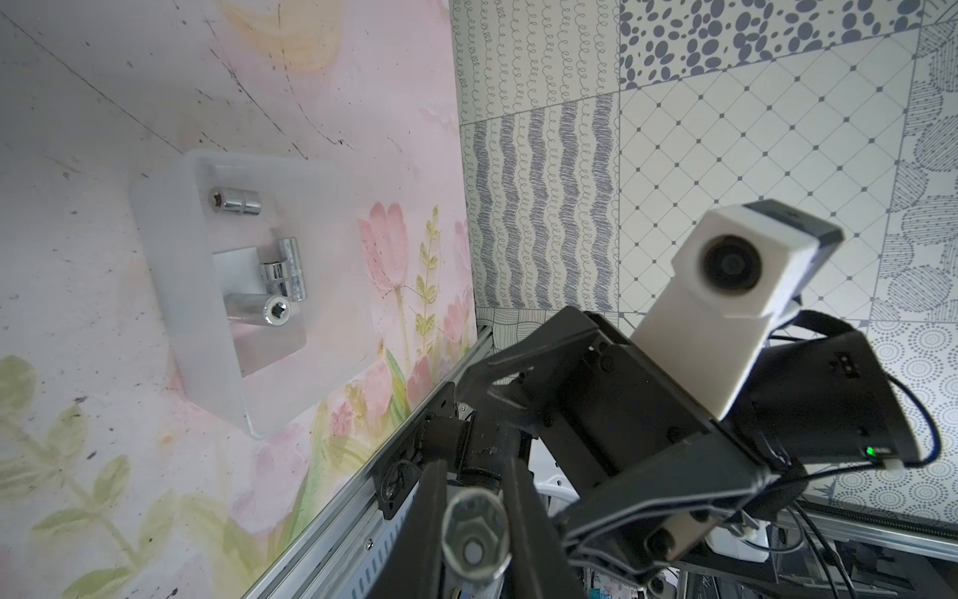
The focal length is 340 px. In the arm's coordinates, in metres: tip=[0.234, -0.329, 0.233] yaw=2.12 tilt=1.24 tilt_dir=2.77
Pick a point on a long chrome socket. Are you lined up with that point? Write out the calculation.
Long chrome socket: at (475, 538)
Where the gripper would land if lowered vertically: (102, 417)
Offset right in the image ≈ -0.026 m, ignoring height (the point only appears right of the landing spot because of the viewpoint)
Offset up in the image ≈ 0.000 m
Image right, in the arm's axes = (cos(yaw), sin(yaw)) = (cos(2.12), sin(2.12)) = (-0.522, 0.853)
Image up, in the arm's axes = (-sin(yaw), cos(yaw)) = (-0.853, -0.522)
Move = offset right · image right + offset up · image up = -0.026 · (-0.522, 0.853) + 0.000 · (-0.853, -0.522) = (0.014, -0.022) m
Target = tip + move = (0.234, -0.329) + (0.014, -0.022) = (0.248, -0.351) m
Length of the move = √(0.014² + (-0.022)²) = 0.026 m
Lined up (within 0.02 m)? 0.026 ≥ 0.02, so no
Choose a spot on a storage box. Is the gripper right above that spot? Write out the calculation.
Storage box: at (177, 291)
Where the gripper would land if lowered vertically: (102, 417)
Offset right in the image ≈ 0.011 m
Offset up in the image ≈ 0.064 m
Image right, in the arm's axes = (cos(yaw), sin(yaw)) = (cos(2.12), sin(2.12)) = (-0.522, 0.853)
Image up, in the arm's axes = (-sin(yaw), cos(yaw)) = (-0.853, -0.522)
Move = offset right · image right + offset up · image up = 0.011 · (-0.522, 0.853) + 0.064 · (-0.853, -0.522) = (-0.060, -0.024) m
Target = tip + move = (0.234, -0.329) + (-0.060, -0.024) = (0.174, -0.353) m
Length of the move = √((-0.060)² + (-0.024)²) = 0.065 m
Lined up (within 0.02 m)? 0.065 ≥ 0.02, so no
